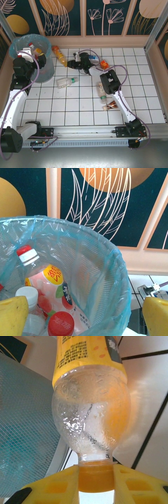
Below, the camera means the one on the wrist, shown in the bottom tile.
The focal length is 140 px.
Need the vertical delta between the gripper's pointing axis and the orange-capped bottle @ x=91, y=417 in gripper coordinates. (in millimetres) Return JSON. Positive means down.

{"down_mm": -39}

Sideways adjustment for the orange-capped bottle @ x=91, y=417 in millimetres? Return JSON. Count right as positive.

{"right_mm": -3}

